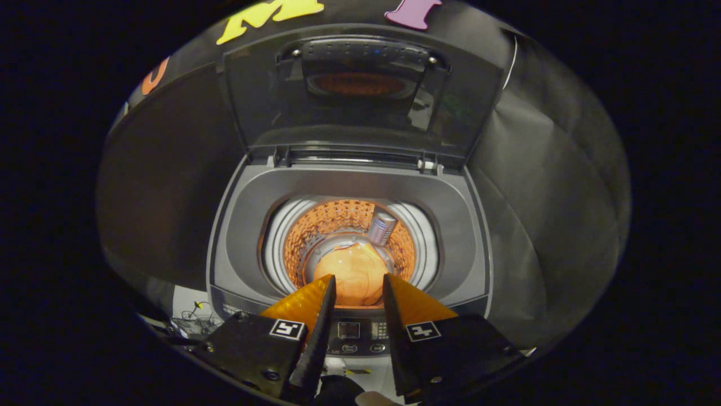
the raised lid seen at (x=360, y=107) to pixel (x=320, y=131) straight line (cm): 6.4
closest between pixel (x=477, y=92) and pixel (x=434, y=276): pixel (x=477, y=92)
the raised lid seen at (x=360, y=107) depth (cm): 19.0
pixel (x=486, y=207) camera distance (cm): 57.5
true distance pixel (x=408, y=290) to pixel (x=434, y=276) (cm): 14.8
